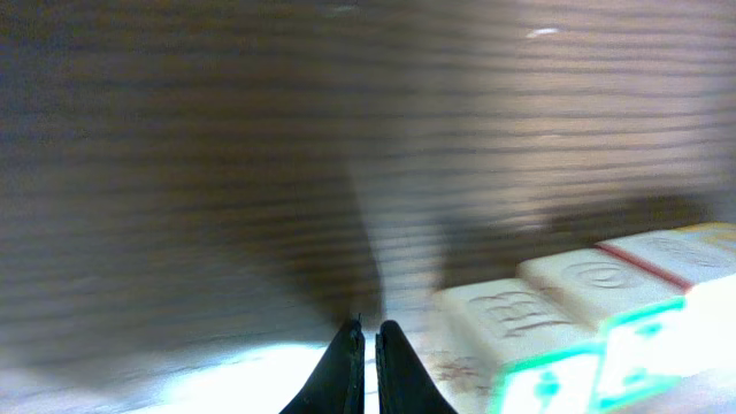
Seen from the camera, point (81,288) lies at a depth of 7.5 cm.
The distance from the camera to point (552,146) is 10.3 cm.
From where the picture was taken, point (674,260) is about 10.7 cm away.
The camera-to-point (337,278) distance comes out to 9.3 cm.
